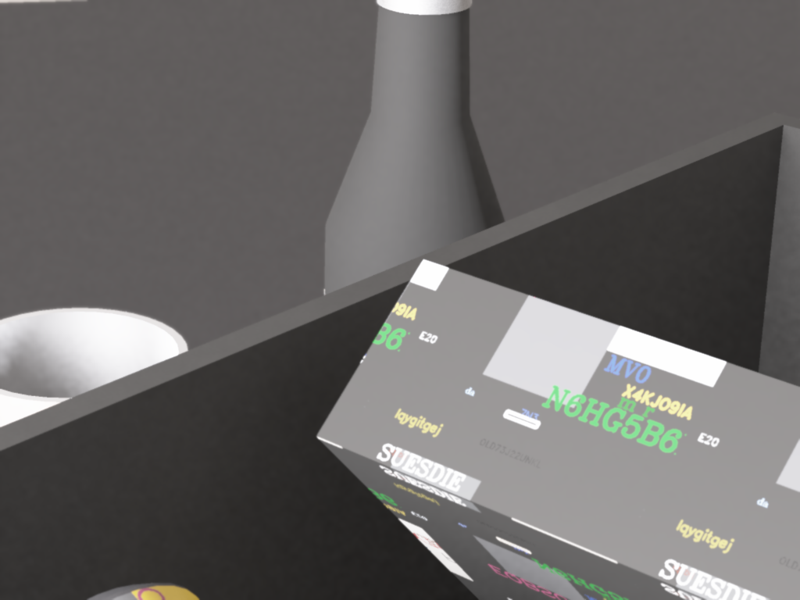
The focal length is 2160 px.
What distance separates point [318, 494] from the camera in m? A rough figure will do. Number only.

0.58

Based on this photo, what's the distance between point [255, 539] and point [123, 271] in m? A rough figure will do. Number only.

2.94

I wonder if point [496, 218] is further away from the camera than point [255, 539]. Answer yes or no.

Yes.

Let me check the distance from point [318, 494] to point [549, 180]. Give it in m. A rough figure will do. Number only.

3.38

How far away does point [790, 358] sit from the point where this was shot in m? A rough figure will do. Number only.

0.74

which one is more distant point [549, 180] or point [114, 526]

point [549, 180]

